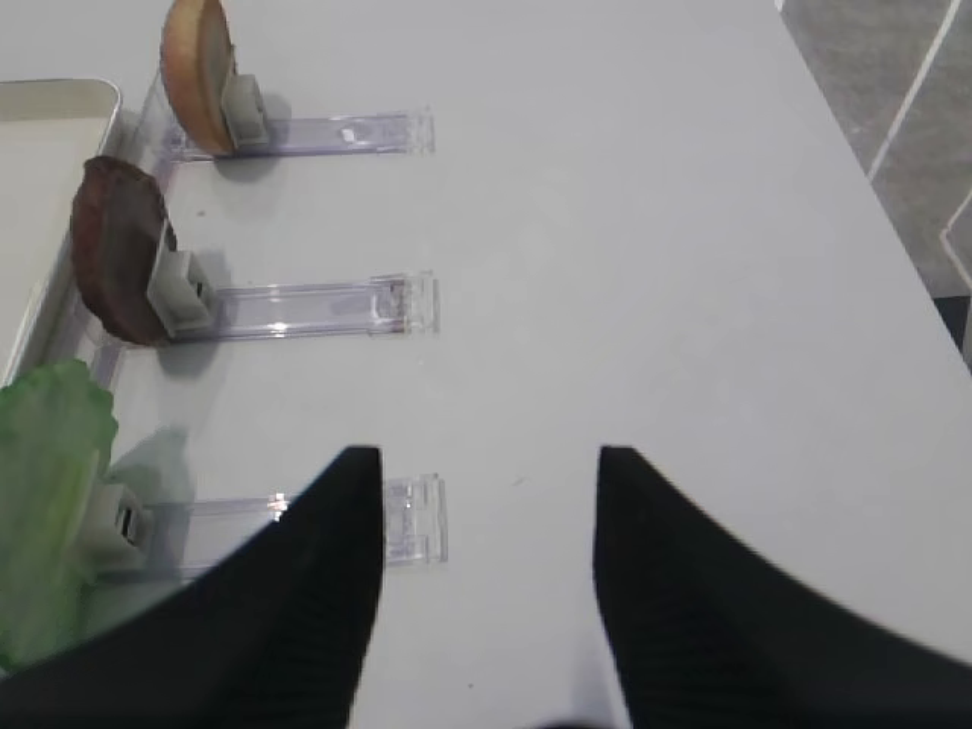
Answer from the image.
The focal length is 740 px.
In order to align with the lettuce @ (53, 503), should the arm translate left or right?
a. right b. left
b
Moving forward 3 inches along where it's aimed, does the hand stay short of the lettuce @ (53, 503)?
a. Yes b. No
a
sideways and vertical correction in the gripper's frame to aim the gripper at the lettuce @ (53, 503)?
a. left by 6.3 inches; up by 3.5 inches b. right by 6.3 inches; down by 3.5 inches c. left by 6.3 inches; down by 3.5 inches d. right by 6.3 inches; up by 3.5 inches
c
